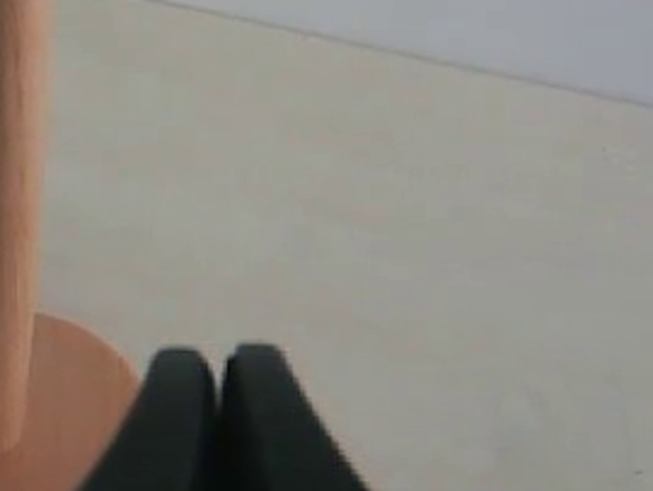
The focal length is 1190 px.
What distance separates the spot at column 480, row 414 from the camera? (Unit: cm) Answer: 54.1 centimetres
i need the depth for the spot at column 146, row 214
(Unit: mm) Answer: 597 millimetres
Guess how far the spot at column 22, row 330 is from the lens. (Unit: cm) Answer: 41.0 centimetres
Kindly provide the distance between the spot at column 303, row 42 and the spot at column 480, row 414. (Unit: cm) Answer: 28.9 centimetres
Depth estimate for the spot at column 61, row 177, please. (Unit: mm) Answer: 605 millimetres
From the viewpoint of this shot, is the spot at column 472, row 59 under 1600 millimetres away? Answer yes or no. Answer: yes
